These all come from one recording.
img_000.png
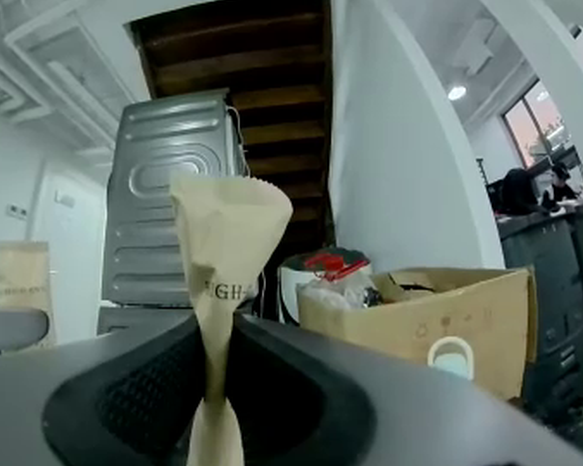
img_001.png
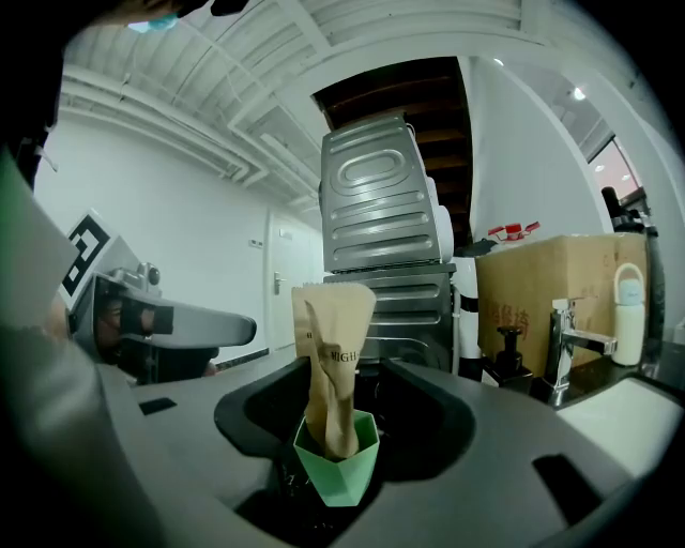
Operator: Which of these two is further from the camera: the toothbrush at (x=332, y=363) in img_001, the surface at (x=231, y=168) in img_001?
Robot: surface at (x=231, y=168) in img_001
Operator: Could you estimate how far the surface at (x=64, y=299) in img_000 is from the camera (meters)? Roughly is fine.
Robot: 1.9
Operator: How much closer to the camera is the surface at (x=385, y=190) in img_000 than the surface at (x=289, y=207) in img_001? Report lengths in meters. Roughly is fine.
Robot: 1.0
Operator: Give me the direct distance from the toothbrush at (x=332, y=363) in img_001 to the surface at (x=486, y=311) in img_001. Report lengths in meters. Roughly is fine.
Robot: 0.8
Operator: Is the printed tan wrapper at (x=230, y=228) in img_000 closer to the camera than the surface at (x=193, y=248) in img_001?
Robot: Yes
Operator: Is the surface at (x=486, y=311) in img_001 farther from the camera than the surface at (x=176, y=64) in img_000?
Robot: No
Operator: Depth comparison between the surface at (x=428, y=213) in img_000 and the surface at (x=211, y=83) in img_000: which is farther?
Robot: surface at (x=211, y=83) in img_000
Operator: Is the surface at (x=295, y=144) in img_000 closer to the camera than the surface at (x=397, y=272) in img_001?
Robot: No
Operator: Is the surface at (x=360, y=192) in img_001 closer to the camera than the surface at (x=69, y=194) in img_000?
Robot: Yes
